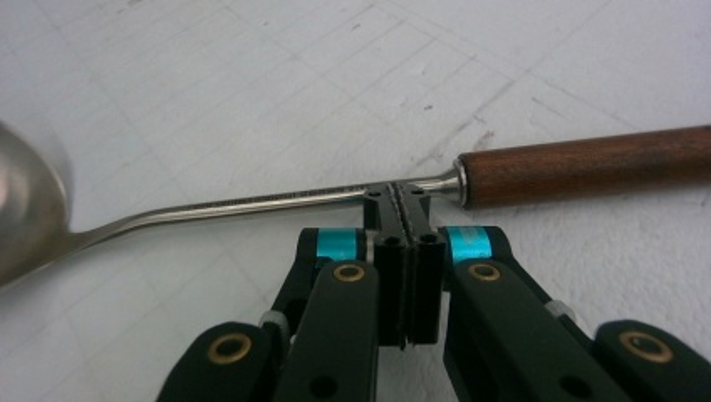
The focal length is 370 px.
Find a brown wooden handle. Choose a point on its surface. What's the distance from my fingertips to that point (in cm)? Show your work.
Where the fingertips would meet: pixel (383, 222), depth ~ 11.2 cm
Brown wooden handle: pixel (607, 164), depth ~ 10.4 cm
Forward = object depth - fingertip depth = 10.4 - 11.2 = -0.8 cm
Right of the fingertips ~ 6.4 cm
Down from the fingertips ~ -1.7 cm
Straight-line distance = sqrt(forward**2 + right**2 + down**2) = sqrt((-0.8)**2 + 6.4**2 + (-1.7)**2) = 6.7 cm
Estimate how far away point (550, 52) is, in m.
0.14
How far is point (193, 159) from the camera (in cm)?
13.0
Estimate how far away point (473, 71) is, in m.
0.14
